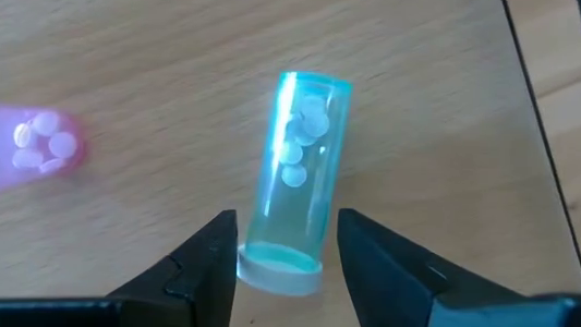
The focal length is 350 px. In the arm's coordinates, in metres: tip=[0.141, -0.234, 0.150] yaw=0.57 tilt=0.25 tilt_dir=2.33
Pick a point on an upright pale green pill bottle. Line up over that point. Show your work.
Upright pale green pill bottle: pixel (291, 184)
Going straight down, the gripper lands at: (294, 223)
Error right in the image ≈ -0.001 m
Error up in the image ≈ 0.013 m
Image right, in the arm's axes = (cos(yaw), sin(yaw)) = (cos(0.57), sin(0.57)) = (0.842, 0.540)
Image up, in the arm's axes = (-sin(yaw), cos(yaw)) = (-0.540, 0.842)
Move = error right · image right + error up · image up = -0.001 · (0.842, 0.540) + 0.013 · (-0.540, 0.842) = (-0.008, 0.010) m
New position = tip + move = (0.141, -0.234) + (-0.008, 0.010) = (0.133, -0.224) m
Distance to move = √((-0.008)² + 0.010²) = 0.013 m
Lined up before the move (within 0.02 m)? 0.013 < 0.02, so yes
